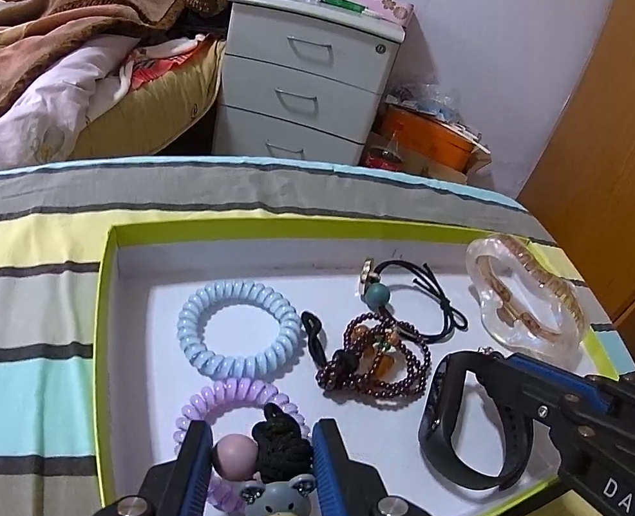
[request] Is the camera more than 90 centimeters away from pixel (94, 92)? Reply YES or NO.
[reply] NO.
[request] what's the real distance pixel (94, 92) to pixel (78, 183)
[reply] 48.2 centimeters.
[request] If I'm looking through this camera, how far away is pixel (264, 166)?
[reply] 28.8 centimeters.
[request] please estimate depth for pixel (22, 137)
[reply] 37.3 centimeters.
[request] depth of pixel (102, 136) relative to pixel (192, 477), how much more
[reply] 51.1 centimeters.
